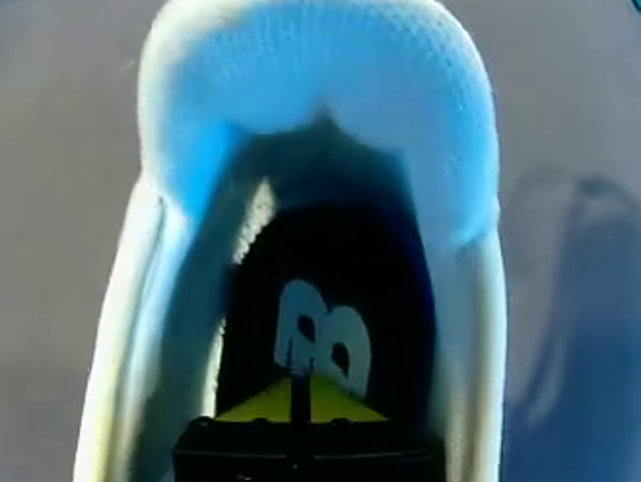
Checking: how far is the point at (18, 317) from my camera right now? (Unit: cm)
13.7 cm
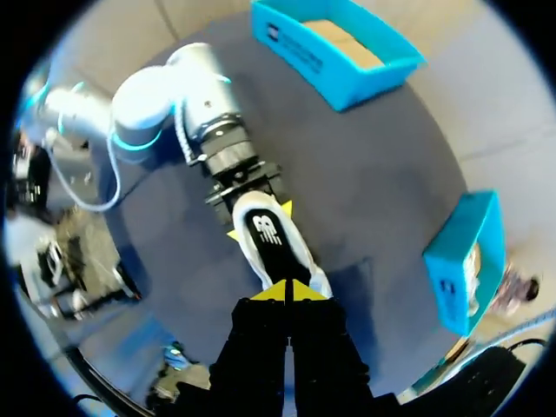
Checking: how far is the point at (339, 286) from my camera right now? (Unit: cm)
35.6 cm
